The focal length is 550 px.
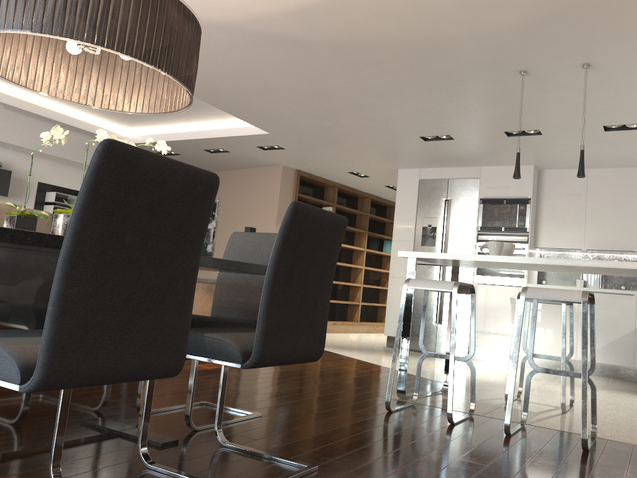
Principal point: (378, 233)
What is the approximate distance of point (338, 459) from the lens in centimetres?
223

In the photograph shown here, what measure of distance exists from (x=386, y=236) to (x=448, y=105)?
5394mm

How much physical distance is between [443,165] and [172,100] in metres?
5.33

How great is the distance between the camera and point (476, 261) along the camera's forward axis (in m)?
3.58

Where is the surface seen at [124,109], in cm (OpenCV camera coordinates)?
(-117, -58, 253)

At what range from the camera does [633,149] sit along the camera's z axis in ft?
19.5

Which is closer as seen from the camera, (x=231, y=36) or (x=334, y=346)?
(x=231, y=36)

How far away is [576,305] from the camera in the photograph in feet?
21.2

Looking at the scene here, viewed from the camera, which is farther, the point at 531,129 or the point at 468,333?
the point at 468,333

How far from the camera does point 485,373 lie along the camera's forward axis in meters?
5.51

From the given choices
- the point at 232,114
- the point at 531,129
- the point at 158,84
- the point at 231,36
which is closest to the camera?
the point at 158,84

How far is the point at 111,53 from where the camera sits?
1900 mm

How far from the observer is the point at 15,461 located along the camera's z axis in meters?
1.87

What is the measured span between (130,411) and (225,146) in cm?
555

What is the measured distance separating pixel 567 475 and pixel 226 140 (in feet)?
19.6

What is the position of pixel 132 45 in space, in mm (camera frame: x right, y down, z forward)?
(-855, -656, 1905)

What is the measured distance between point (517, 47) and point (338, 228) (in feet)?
8.16

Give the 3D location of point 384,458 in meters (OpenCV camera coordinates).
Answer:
(0.02, 0.94, 2.30)

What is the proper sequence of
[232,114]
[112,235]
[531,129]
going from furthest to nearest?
1. [232,114]
2. [531,129]
3. [112,235]

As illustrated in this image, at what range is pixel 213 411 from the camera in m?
2.84

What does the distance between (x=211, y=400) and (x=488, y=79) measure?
125 inches

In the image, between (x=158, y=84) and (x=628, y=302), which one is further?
(x=628, y=302)

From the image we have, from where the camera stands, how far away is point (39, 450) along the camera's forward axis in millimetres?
1996
